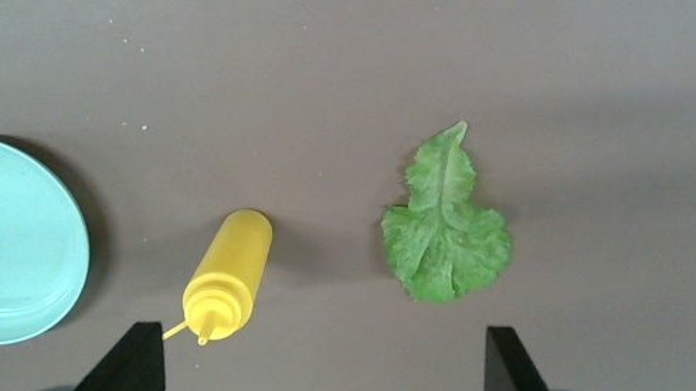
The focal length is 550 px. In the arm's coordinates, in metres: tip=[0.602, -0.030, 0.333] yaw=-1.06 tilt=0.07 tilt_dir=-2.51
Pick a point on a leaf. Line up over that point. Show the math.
Leaf: pixel (445, 221)
Where the gripper would land: (347, 137)
Error right in the picture ≈ 0.088 m
Error up in the picture ≈ -0.077 m
Picture right, in the arm's axes = (cos(yaw), sin(yaw)) = (cos(-1.06), sin(-1.06)) = (0.489, -0.872)
Picture up, in the arm's axes = (-sin(yaw), cos(yaw)) = (0.872, 0.489)
Move = error right × picture right + error up × picture up = 0.088 × (0.489, -0.872) + (-0.077) × (0.872, 0.489) = (-0.024, -0.114) m
New position = tip + move = (0.602, -0.030) + (-0.024, -0.114) = (0.578, -0.144) m
Distance to move = √((-0.024)² + (-0.114)²) = 0.116 m
Lined up already (within 0.02 m)? 0.116 ≥ 0.02, so no
